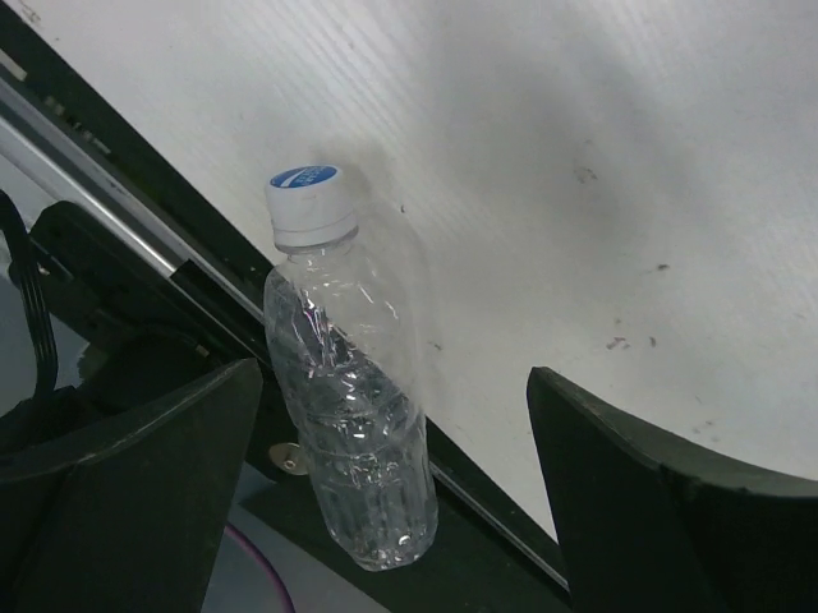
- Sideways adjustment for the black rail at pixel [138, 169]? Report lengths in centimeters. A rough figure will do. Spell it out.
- Twelve centimetres left.
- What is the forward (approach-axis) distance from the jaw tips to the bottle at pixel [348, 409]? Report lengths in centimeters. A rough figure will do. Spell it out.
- Two centimetres.
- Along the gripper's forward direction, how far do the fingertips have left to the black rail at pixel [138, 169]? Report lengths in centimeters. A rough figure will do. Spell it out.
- Eleven centimetres.
